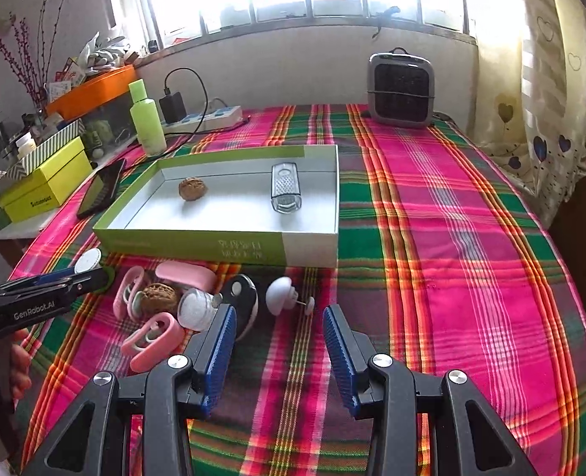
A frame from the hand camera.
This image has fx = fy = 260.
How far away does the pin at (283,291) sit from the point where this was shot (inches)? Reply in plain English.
About 6.2 in.
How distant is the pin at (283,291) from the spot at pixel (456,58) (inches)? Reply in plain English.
Roughly 28.4 in in a straight line.
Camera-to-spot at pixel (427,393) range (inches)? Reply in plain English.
2.5 in from the camera.
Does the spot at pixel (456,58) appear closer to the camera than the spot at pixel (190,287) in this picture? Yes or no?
no
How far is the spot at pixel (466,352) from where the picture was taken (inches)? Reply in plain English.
5.1 in or so.
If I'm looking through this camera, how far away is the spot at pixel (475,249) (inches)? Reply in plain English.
Around 7.5 in.
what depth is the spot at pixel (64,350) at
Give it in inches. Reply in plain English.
Depth: 5.9 in.
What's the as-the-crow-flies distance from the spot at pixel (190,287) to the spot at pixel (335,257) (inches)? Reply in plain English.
I'd say 4.1 in.
